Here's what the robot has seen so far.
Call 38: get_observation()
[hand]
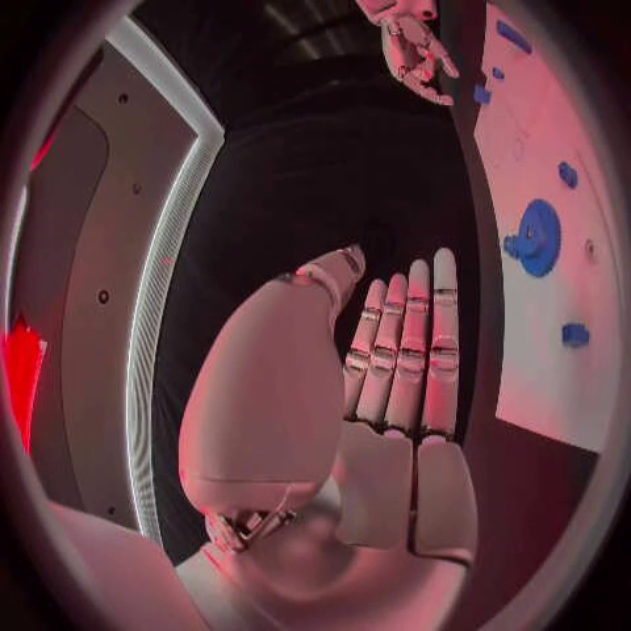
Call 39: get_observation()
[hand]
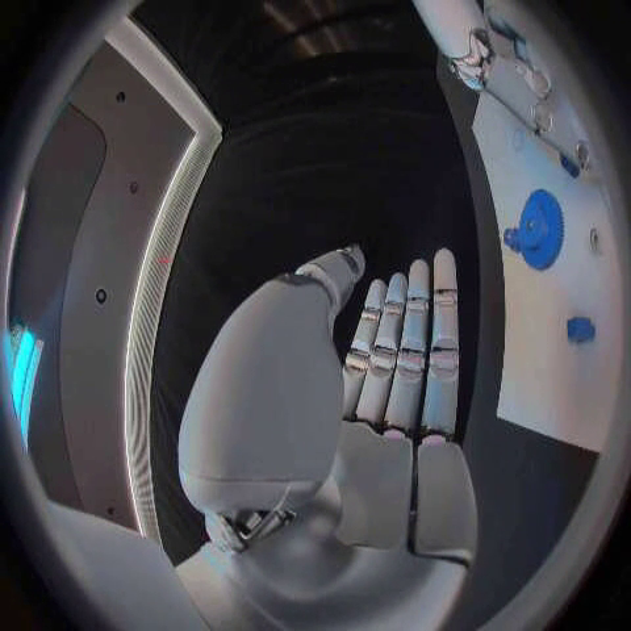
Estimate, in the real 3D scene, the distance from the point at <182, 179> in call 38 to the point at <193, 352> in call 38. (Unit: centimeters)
98.0 centimetres.
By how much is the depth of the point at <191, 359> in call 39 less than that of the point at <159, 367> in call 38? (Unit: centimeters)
15.5 centimetres.
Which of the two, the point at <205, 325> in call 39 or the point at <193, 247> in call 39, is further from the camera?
The point at <193, 247> in call 39.
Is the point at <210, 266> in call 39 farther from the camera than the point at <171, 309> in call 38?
Nope.
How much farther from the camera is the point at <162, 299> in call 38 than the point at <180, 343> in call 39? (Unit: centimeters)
14.7 centimetres.
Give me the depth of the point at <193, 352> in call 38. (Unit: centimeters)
73.9 centimetres.
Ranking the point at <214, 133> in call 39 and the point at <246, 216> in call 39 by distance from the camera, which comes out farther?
The point at <214, 133> in call 39.
